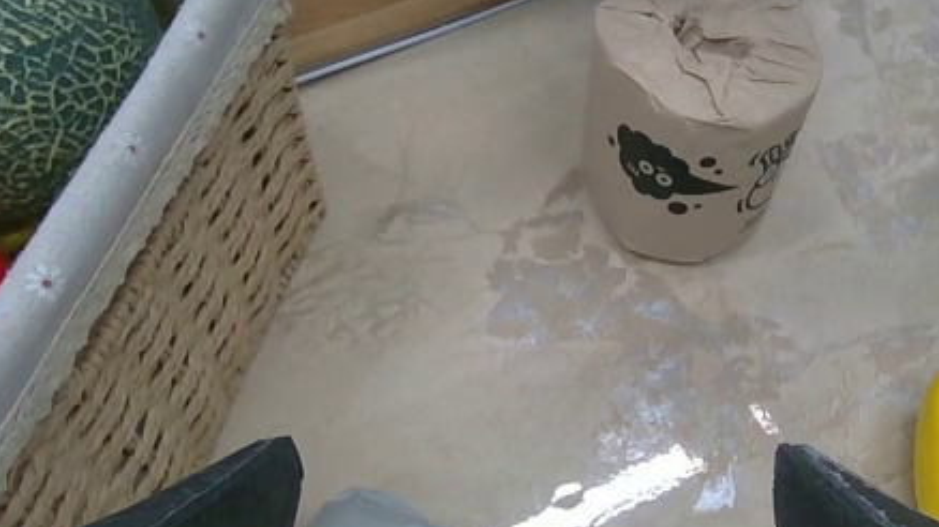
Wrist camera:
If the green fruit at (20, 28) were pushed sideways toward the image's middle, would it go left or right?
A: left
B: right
B
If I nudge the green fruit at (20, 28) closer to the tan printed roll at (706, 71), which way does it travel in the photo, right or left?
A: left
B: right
B
